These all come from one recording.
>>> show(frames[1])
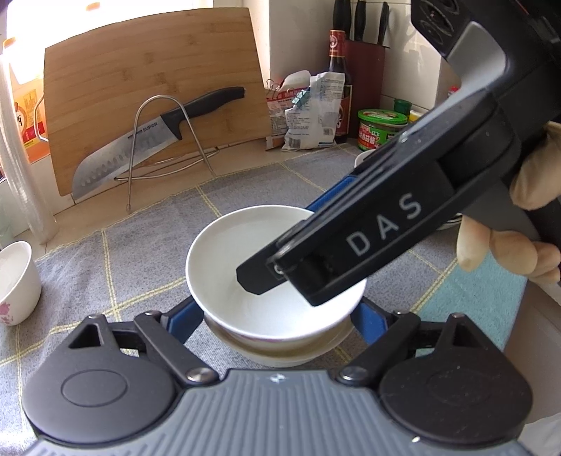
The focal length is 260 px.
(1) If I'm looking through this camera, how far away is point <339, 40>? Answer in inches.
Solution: Around 15 inches
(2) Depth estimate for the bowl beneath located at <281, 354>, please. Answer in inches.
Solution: Around 5 inches
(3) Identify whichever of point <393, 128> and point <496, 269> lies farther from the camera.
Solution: Point <393, 128>
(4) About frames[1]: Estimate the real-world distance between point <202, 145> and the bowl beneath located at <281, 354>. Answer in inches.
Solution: Around 13 inches
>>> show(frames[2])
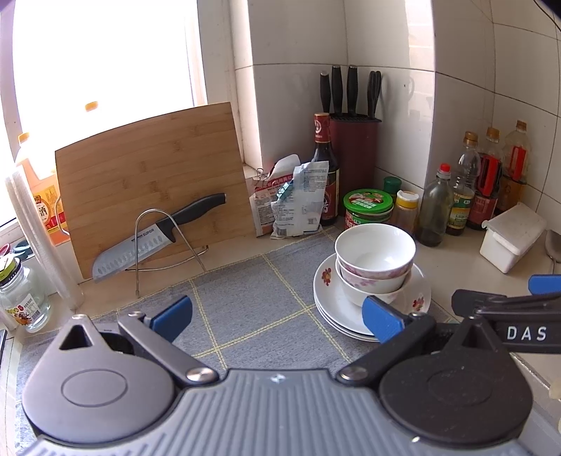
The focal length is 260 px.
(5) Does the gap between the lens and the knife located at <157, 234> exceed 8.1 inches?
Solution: Yes
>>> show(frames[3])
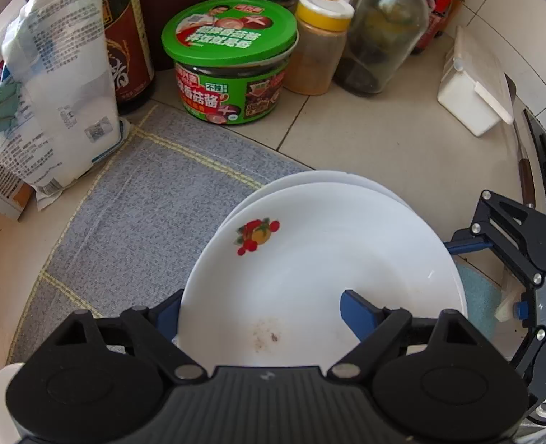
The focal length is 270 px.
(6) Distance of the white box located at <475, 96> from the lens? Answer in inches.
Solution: Around 9 inches
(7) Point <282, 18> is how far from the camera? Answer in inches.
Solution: Around 6 inches
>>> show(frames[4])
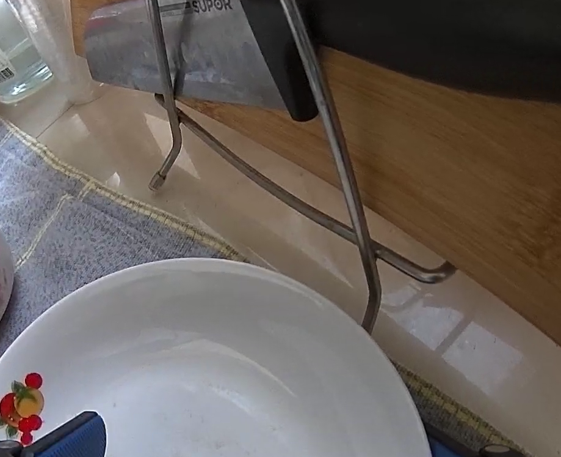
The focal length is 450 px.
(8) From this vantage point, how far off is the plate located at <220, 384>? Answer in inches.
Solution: Around 6 inches
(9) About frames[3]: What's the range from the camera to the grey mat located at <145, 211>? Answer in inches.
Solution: Around 7 inches
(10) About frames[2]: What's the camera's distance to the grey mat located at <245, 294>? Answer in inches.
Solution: Around 17 inches
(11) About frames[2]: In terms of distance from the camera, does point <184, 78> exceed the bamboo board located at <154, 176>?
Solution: Yes
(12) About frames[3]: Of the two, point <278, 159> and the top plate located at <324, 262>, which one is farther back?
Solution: Point <278, 159>
